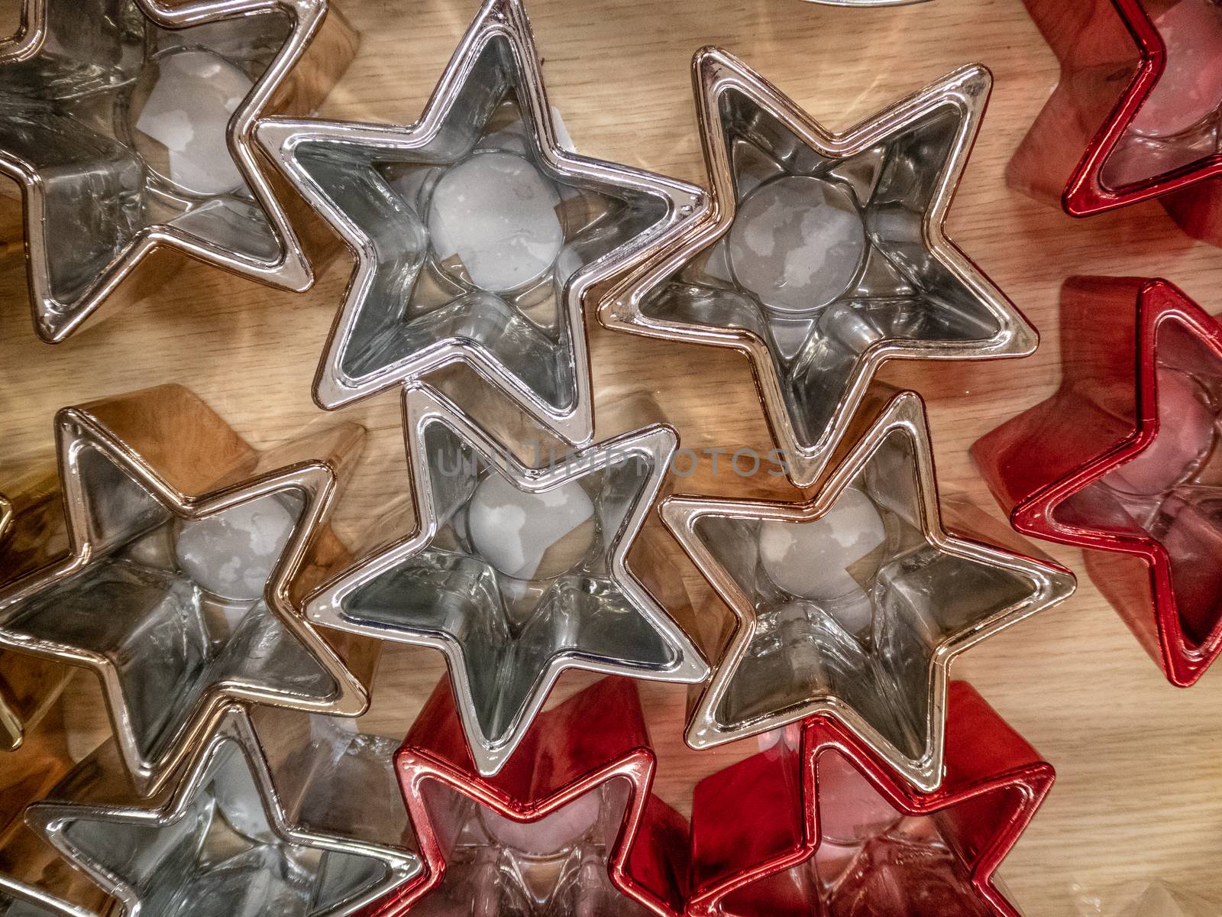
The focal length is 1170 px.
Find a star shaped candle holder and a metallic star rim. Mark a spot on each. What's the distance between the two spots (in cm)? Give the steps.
Star shaped candle holder: at (822, 251), depth ≈ 26.5 cm
Metallic star rim: at (834, 147), depth ≈ 23.5 cm
Offset in the image plane ≈ 1.6 cm
Depth offset = 26.5 - 23.5 = 3.0 cm
Straight-line distance = sqrt(offset in the image plane^2 + depth offset^2) = sqrt(1.6^2 + 3.0^2) = 3.4 cm
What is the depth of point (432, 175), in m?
0.262
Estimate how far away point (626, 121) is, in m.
0.261
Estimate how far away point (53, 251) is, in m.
0.248
